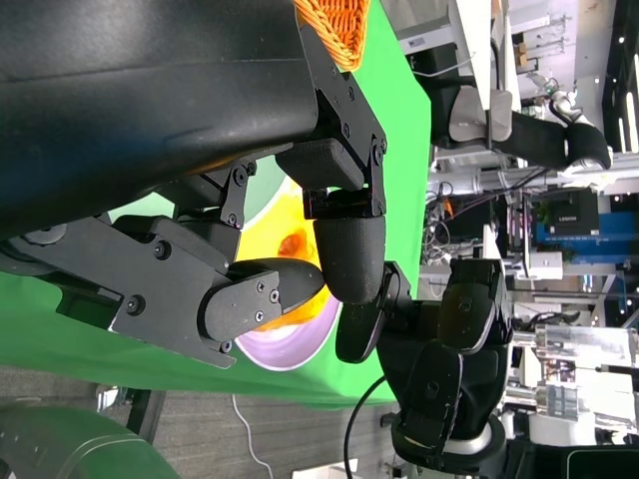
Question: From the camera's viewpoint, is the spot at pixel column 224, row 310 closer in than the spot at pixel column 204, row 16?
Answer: No.

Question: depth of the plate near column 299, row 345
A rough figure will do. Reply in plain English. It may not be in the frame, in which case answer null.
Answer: Seen from the camera, the plate near column 299, row 345 lies at a depth of 377 mm.

